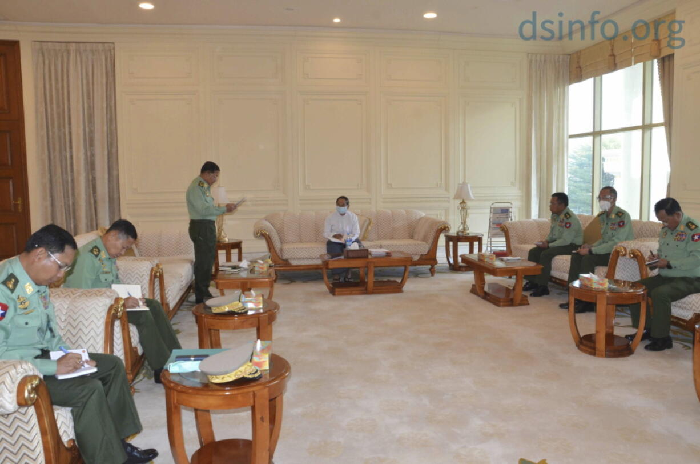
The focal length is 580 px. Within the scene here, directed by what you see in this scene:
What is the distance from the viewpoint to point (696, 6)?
6840 millimetres

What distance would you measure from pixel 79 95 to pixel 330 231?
4.56 meters

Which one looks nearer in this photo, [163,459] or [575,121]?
[163,459]

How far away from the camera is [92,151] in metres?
8.91

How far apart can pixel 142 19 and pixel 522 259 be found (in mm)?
6409

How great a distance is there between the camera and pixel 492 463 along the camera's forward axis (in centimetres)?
280

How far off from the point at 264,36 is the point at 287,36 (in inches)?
14.5

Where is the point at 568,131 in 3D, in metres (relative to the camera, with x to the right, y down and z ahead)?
(3.83, -1.77, 10.09)

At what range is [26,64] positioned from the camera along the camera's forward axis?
8633 mm

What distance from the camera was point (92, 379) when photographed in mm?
2516

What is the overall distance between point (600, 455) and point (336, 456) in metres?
1.32

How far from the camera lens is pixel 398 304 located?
247 inches

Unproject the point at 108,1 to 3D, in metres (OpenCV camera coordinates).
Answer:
(-3.17, -3.03, 7.56)

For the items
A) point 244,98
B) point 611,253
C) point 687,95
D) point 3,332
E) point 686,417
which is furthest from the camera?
point 244,98

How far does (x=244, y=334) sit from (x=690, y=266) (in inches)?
148

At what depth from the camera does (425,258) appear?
783 cm

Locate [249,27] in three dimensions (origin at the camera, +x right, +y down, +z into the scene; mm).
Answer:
(-1558, -3174, 8945)

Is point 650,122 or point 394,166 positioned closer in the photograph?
point 650,122

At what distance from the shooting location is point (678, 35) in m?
7.23

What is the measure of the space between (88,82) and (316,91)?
3.48 meters

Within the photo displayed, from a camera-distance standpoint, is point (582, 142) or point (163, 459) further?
point (582, 142)

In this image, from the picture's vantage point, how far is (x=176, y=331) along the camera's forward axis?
17.2 ft

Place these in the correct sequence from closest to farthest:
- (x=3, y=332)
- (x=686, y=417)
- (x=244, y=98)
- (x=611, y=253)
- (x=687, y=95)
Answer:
(x=3, y=332) → (x=686, y=417) → (x=611, y=253) → (x=687, y=95) → (x=244, y=98)
